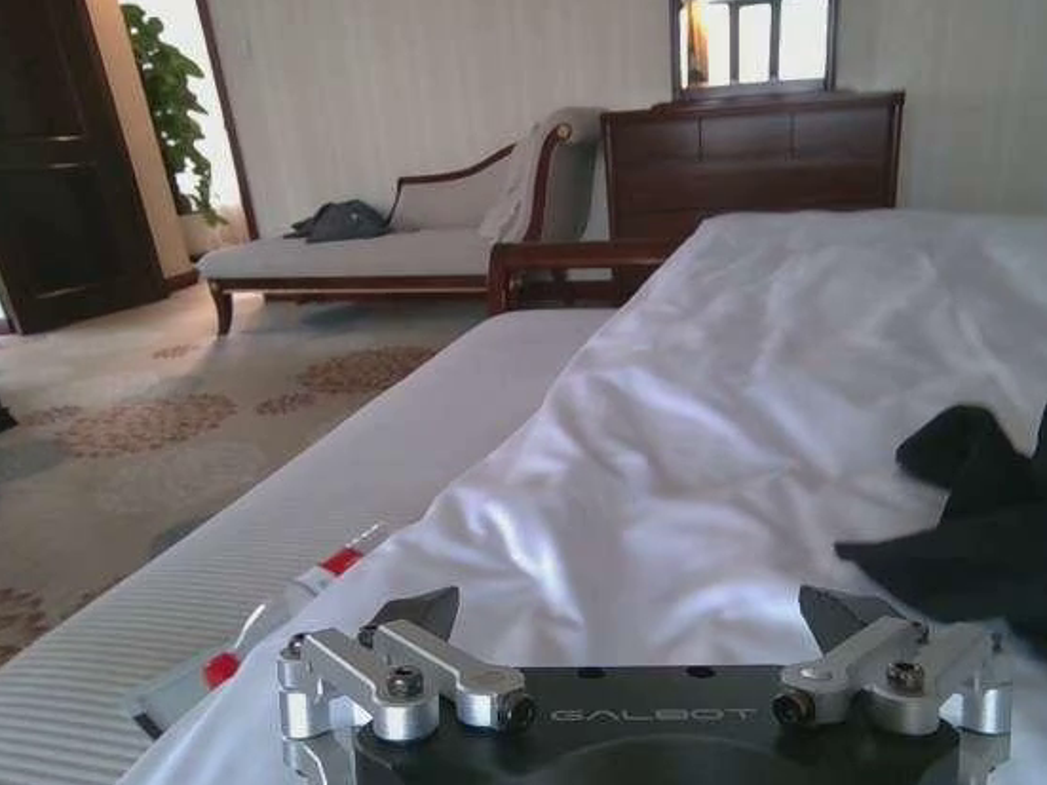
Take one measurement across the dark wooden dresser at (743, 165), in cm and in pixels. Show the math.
Physical size: about 113.3 cm
Edge pixels: (608, 175), (898, 155)
Apparent size = sqrt((898 - 608)^2 + (175 - 155)^2) = 291 px
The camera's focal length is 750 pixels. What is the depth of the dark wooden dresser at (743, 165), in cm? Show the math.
Distance = focal length * physical size / apparent size = 750 * 113.3 / 291 = 292.0 cm
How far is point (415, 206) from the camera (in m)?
3.76
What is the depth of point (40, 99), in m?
3.85
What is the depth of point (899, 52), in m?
3.09
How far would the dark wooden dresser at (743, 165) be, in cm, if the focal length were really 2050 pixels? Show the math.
Distance = focal length * physical size / apparent size = 2050 * 113.3 / 291 = 798.2 cm
